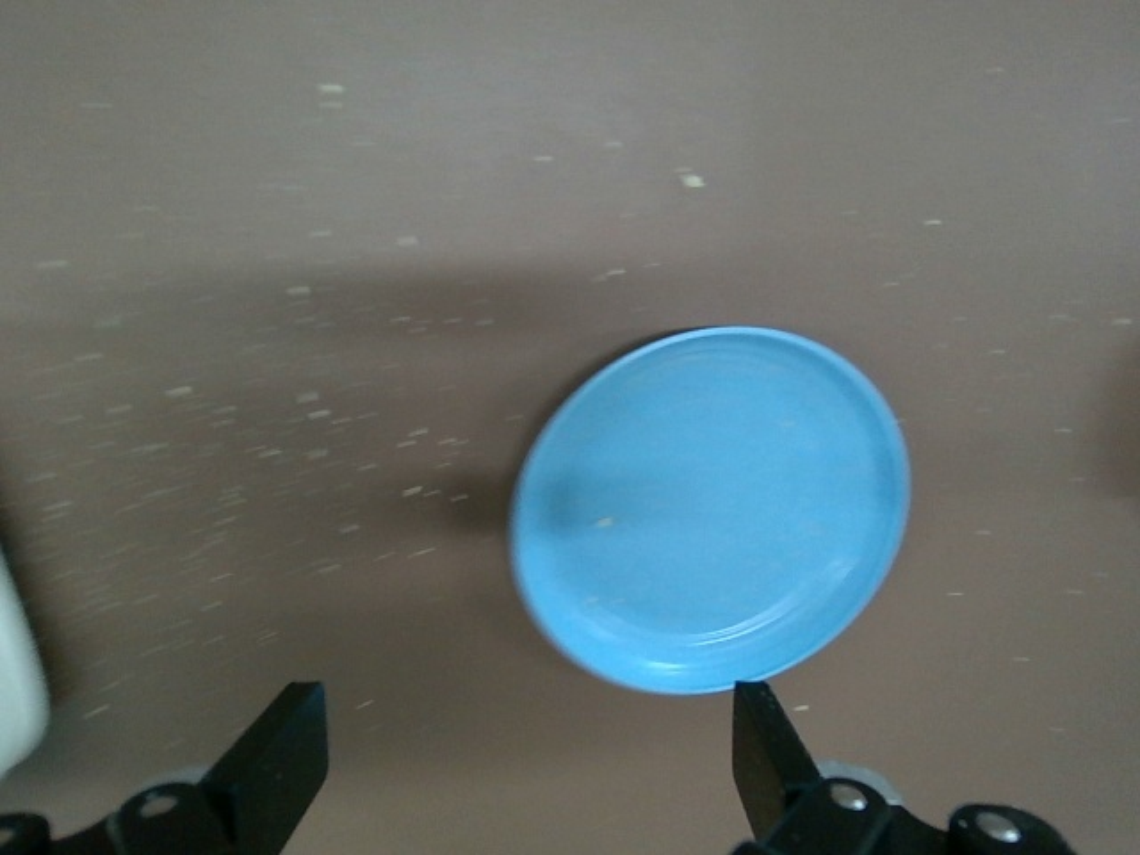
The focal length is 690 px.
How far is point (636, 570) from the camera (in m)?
0.361
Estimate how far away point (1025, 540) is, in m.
0.405
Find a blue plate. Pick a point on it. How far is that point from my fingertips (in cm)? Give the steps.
Where the fingertips would meet: pixel (532, 695), depth ~ 16.4 cm
Blue plate: pixel (715, 510), depth ~ 35.8 cm
Ahead = object depth - fingertip depth = 35.8 - 16.4 = 19.4 cm
Right of the fingertips ~ 8.3 cm
Down from the fingertips ~ -2.3 cm
Total distance = sqrt(ahead**2 + right**2 + down**2) = sqrt(19.4**2 + 8.3**2 + (-2.3)**2) = 21.2 cm
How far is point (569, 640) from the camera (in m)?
0.352
